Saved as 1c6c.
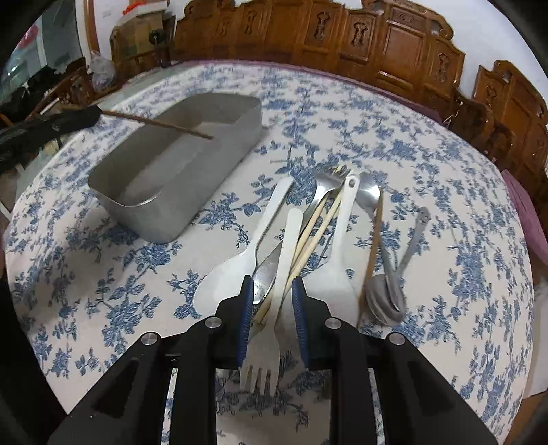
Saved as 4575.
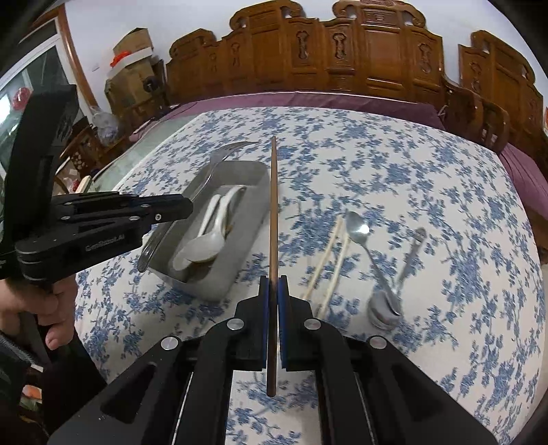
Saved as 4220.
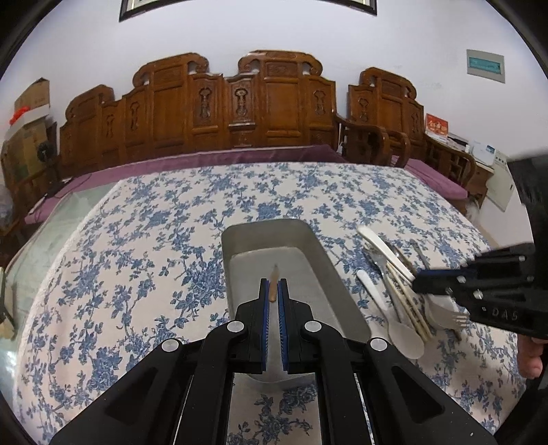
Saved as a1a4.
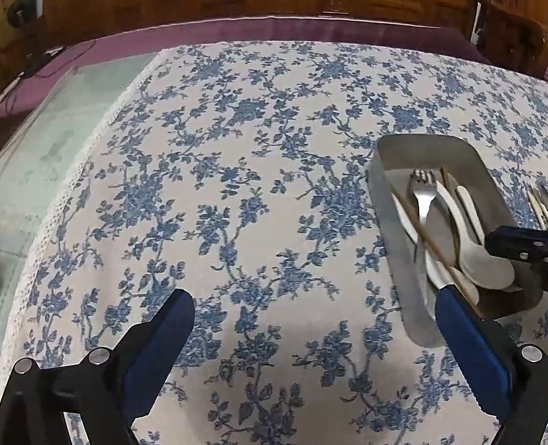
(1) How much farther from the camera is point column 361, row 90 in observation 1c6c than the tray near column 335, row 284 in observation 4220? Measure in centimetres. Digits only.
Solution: 20.9
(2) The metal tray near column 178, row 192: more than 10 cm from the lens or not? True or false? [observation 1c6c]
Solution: true
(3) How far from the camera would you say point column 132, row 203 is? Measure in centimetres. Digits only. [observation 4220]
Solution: 44.7
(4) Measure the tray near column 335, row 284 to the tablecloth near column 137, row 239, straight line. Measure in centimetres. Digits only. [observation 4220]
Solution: 34.6
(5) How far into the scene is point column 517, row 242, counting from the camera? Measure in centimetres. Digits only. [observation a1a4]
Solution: 16.8
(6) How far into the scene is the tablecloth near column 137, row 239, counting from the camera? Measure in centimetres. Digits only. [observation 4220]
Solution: 33.5
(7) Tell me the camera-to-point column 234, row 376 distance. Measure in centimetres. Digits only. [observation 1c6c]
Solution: 11.7
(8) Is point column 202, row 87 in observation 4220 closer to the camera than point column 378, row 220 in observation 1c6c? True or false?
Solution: false
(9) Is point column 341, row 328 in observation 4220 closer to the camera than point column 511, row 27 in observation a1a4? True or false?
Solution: true
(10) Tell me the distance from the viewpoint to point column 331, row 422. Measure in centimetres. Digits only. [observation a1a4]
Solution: 19.5
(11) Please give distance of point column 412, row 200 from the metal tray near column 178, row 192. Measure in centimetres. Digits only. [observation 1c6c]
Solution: 25.1
